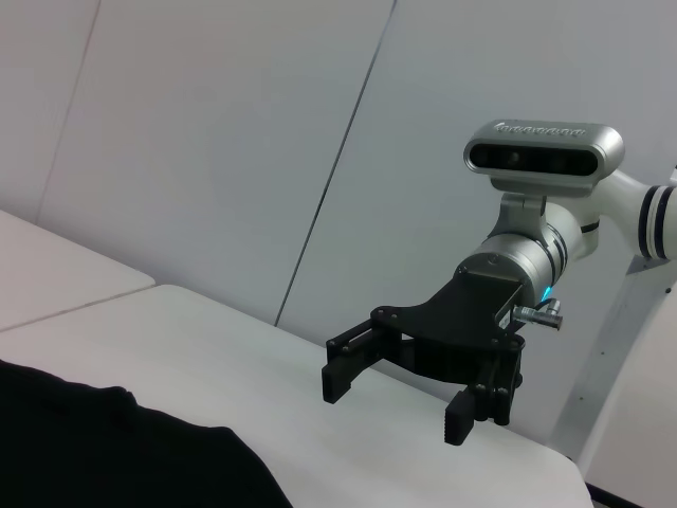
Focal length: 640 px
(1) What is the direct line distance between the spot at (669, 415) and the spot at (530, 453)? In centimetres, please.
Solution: Roughly 176.6 centimetres.
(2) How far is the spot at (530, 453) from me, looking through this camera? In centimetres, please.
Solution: Roughly 77.1 centimetres.
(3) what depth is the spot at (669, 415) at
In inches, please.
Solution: Roughly 88.3 inches.
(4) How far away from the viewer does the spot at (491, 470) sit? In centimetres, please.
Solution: Roughly 68.0 centimetres.
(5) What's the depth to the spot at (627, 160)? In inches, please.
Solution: Roughly 30.7 inches.
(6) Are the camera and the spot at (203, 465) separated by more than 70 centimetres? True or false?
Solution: False.
